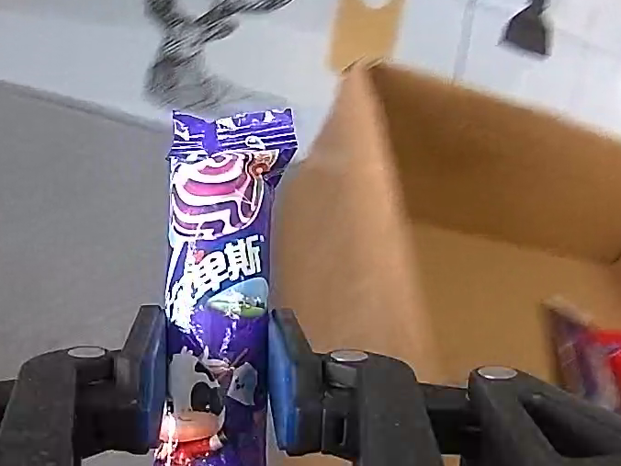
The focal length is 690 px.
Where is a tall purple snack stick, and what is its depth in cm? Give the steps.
Pixel: (231, 161)
Endpoints: (166, 305), (266, 314)
Apparent size = sqrt((266 - 166)**2 + (314 - 305)**2) = 100 px
Actual size ~ 2.2 cm
Depth = focal length * actual size / apparent size = 690 * 2.2 / 100 = 15.2 cm
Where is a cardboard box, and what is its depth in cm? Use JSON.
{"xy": [440, 210], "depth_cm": 43.9}
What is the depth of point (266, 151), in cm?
16.9
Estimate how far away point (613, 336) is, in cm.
39.0
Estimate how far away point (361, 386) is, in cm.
9.2
